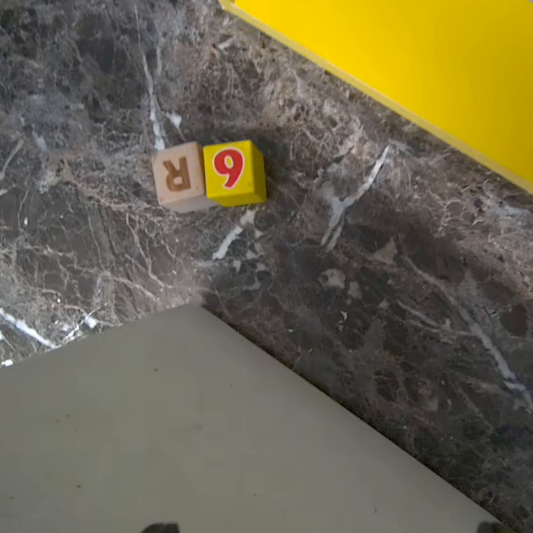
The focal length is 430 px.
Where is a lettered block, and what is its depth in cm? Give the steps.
Location: (235, 177)
Opposite edges: (205, 177), (263, 170)
Size in the image = sqrt((263 - 205)^2 + (177 - 170)^2) = 58 px
Physical size: about 3.4 cm
Distance = focal length * physical size / size in the image = 430 * 3.4 / 58 = 25.2 cm
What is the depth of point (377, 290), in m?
0.27
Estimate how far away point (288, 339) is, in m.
0.27
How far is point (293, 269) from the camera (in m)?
0.27
